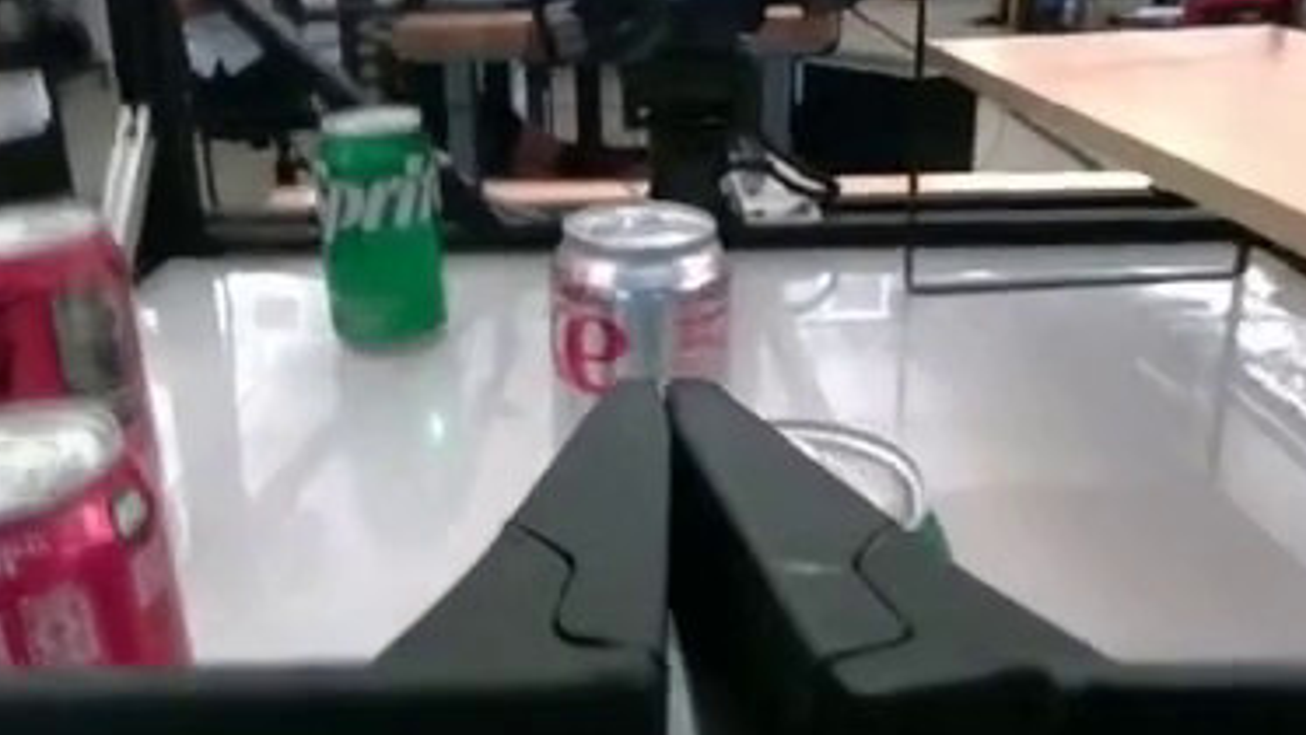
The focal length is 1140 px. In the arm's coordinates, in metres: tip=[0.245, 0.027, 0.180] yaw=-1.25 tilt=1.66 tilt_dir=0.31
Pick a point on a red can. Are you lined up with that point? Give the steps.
Red can: at (12, 572)
Where the gripper would land if lowered straight down: below the image
Gap right in the image ≈ -0.128 m
Gap up in the image ≈ 0.110 m
Image right, in the arm's axes = (cos(yaw), sin(yaw)) = (cos(-1.25), sin(-1.25)) = (0.315, -0.949)
Image up, in the arm's axes = (-sin(yaw), cos(yaw)) = (0.949, 0.315)
Move = gap right × image right + gap up × image up = -0.128 × (0.315, -0.949) + 0.110 × (0.949, 0.315) = (0.064, 0.156) m
Target = tip + move = (0.245, 0.027) + (0.064, 0.156) = (0.309, 0.183) m
Length of the move = √(0.064² + 0.156²) = 0.169 m
Lined up (within 0.02 m)? 0.169 ≥ 0.02, so no
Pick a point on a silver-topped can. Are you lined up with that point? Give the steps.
Silver-topped can: at (642, 274)
Where the gripper would land if lowered straight down: below the image
Gap right in the image ≈ 0.017 m
Gap up in the image ≈ 0.272 m
Image right, in the arm's axes = (cos(yaw), sin(yaw)) = (cos(-1.25), sin(-1.25)) = (0.315, -0.949)
Image up, in the arm's axes = (-sin(yaw), cos(yaw)) = (0.949, 0.315)
Move = gap right × image right + gap up × image up = 0.017 × (0.315, -0.949) + 0.272 × (0.949, 0.315) = (0.263, 0.070) m
Target = tip + move = (0.245, 0.027) + (0.263, 0.070) = (0.508, 0.097) m
Length of the move = √(0.263² + 0.070²) = 0.272 m
Lined up (within 0.02 m)? 0.272 ≥ 0.02, so no
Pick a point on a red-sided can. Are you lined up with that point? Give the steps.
Red-sided can: at (43, 271)
Where the gripper would land if lowered straight down: below the image
Gap right in the image ≈ -0.205 m
Gap up in the image ≈ 0.308 m
Image right, in the arm's axes = (cos(yaw), sin(yaw)) = (cos(-1.25), sin(-1.25)) = (0.315, -0.949)
Image up, in the arm's axes = (-sin(yaw), cos(yaw)) = (0.949, 0.315)
Move = gap right × image right + gap up × image up = -0.205 × (0.315, -0.949) + 0.308 × (0.949, 0.315) = (0.228, 0.292) m
Target = tip + move = (0.245, 0.027) + (0.228, 0.292) = (0.473, 0.319) m
Length of the move = √(0.228² + 0.292²) = 0.370 m
Lined up (within 0.02 m)? 0.370 ≥ 0.02, so no
